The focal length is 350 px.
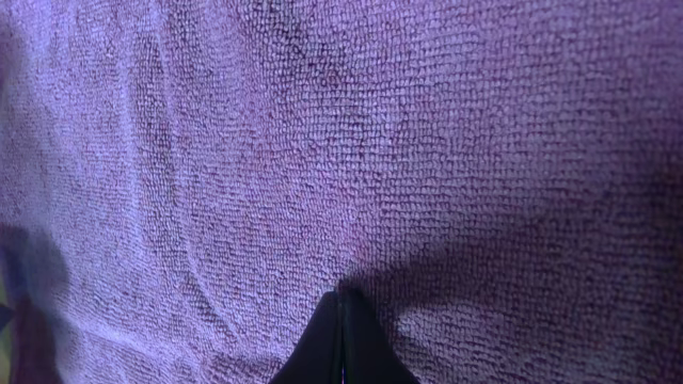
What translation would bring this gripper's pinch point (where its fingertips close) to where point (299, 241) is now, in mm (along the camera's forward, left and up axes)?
(2, 11, 21)

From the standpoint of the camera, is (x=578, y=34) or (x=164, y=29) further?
(x=164, y=29)

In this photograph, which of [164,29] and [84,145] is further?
[84,145]

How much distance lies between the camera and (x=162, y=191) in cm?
11.8

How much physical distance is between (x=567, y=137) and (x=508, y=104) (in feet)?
0.04

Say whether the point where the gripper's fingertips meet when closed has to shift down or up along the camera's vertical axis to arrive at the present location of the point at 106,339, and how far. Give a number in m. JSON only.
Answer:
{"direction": "down", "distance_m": 0.031}

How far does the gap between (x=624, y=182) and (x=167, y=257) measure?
0.430ft

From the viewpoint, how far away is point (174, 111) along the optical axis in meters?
0.11

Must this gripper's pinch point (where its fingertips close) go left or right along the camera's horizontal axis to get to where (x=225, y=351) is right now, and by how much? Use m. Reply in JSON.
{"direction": "left", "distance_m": 0.038}

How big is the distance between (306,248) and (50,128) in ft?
0.43

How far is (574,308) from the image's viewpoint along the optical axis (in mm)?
70

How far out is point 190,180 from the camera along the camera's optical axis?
0.11 meters

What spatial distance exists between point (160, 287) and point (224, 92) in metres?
0.08

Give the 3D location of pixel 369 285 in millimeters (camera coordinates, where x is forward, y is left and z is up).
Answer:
(89, -8, -24)

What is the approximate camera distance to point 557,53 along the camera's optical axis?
6.4 cm

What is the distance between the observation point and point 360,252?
0.292 feet

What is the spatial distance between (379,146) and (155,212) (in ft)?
0.28

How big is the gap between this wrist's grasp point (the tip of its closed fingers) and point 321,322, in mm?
23

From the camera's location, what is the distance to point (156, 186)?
0.392 ft

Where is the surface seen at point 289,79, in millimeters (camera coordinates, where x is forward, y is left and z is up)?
(90, 13, 29)

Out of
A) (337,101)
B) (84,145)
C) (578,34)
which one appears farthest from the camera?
(84,145)

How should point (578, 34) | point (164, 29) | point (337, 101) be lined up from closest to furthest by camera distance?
point (578, 34), point (337, 101), point (164, 29)

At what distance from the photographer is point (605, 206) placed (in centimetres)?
6.5

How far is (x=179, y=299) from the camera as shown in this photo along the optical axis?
0.404ft

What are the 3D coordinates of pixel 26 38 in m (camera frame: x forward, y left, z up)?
(0.146, 0.132, 0.064)
